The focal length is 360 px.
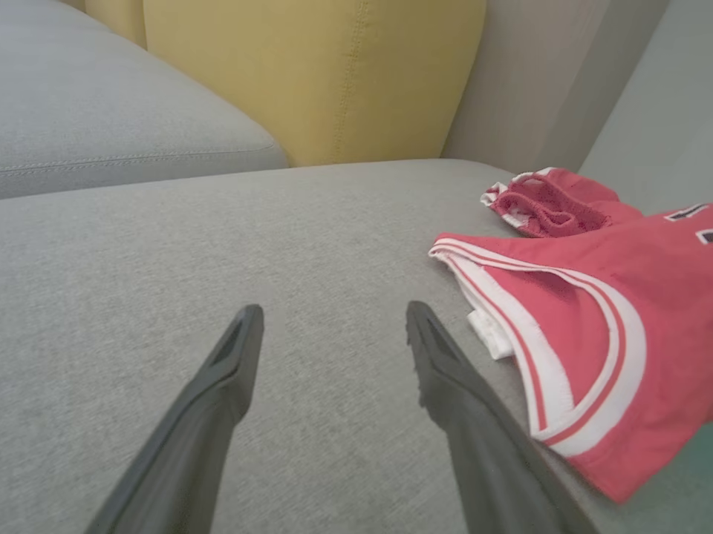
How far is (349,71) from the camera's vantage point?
549mm

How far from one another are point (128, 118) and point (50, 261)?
0.383 meters

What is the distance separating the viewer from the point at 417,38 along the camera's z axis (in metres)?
0.559

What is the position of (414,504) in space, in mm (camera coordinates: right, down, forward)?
(23, 96, 142)

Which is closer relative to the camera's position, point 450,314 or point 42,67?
point 450,314

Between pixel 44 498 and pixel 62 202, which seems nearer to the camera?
pixel 44 498

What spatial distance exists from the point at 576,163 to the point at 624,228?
651 millimetres

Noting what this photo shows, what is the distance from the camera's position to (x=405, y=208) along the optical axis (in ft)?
1.190

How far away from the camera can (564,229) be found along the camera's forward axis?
31.9 centimetres

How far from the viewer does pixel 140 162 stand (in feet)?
1.507

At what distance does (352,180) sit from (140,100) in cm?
39.0

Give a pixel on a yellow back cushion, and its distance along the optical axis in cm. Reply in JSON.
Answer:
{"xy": [317, 73], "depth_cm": 57.2}

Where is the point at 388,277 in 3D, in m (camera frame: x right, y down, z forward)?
(0.022, 0.007, 0.256)

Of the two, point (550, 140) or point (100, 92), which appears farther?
point (550, 140)

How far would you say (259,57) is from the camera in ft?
2.229

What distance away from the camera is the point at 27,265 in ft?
0.636

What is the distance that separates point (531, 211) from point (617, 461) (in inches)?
9.48

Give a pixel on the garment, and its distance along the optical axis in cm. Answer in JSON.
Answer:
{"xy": [675, 296], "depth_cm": 19.1}

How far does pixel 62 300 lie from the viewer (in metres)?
0.177
